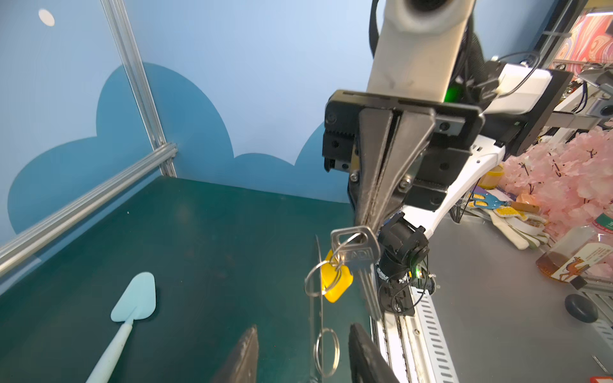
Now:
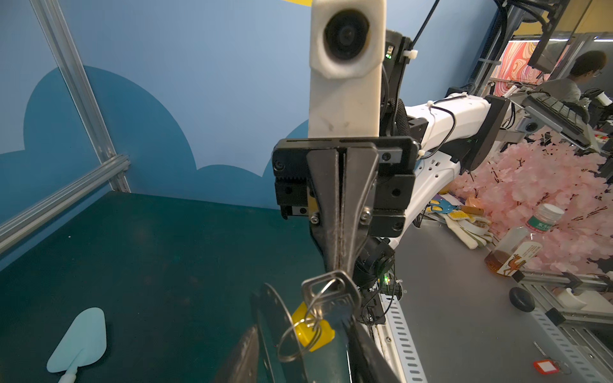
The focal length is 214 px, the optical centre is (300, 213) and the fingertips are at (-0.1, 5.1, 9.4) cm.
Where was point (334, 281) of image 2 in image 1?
[359, 235]
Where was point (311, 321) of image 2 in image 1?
[334, 263]
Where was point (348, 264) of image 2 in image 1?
[374, 223]
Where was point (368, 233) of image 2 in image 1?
[403, 201]
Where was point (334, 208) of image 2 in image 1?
[374, 170]
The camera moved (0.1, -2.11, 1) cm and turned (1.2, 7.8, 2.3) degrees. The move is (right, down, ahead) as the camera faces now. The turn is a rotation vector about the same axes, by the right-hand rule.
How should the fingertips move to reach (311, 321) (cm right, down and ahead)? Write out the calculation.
Same point in image 1: (334, 263)
Lens distortion: small
With the camera's turn undone = (334, 263) rotated by (-1.2, -7.8, -2.3) degrees = (307, 266)
Disparity in y = 266 - 321 = -55 px
Pixels from centre = 266 - 213 = 53 px
Depth = (focal length × move down - pixels from centre × move ahead) / disparity = (214 × (-2.11) - 53 × 1) / (-55) = (-451.54 - 53) / (-55) = -504.54 / (-55) = 9.2 cm
Right of the camera ≈ 0.5 cm
Down from the camera ≈ 4.2 cm
From the fingertips = (right, down, depth) - fingertips = (0.5, 4.2, 9.2) - (-0.1, 5.1, 9.4) = (0.6, -0.9, -0.2) cm
Would the fingertips close on that exact spot? yes
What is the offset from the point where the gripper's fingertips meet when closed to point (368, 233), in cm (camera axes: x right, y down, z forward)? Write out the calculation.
Same point in image 1: (403, 201)
Lens distortion: small
With the camera's turn undone = (403, 201) rotated by (-1.2, -7.8, -2.3) degrees = (369, 203)
Disparity in y = 203 - 233 = -30 px
Pixels from centre = 203 - 213 = -10 px
Depth = (focal length × move down - pixels from centre × move ahead) / disparity = (214 × (-2.11) - (-10) × 1) / (-30) = (-451.54 - (-10)) / (-30) = -441.54 / (-30) = 14.7 cm
Right of the camera ≈ 4.6 cm
Down from the camera ≈ 1.2 cm
From the fingertips = (right, down, depth) - fingertips = (4.6, 1.2, 14.7) - (-0.1, 5.1, 9.4) = (4.7, -3.9, 5.3) cm
Would the fingertips close on that exact spot? no
